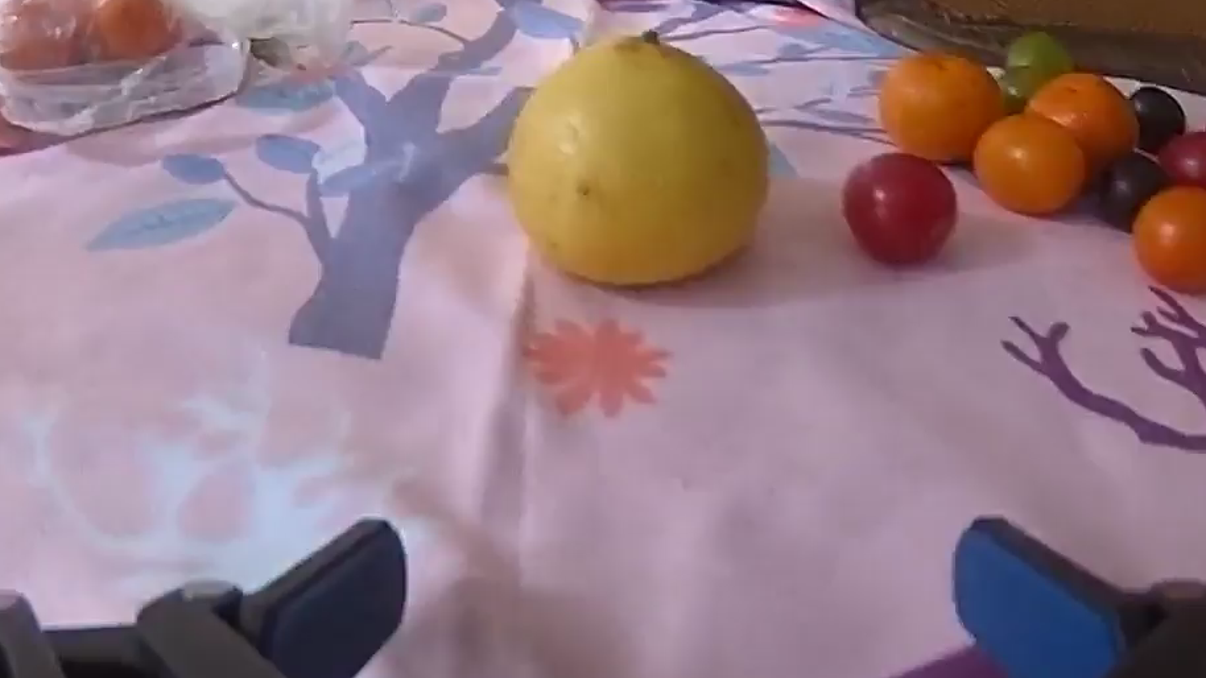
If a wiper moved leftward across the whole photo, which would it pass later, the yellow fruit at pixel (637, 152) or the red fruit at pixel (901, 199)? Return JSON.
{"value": "the yellow fruit"}

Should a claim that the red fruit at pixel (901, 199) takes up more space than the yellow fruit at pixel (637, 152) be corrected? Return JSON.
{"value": "yes"}

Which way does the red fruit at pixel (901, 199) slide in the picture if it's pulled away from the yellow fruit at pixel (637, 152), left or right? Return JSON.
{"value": "right"}

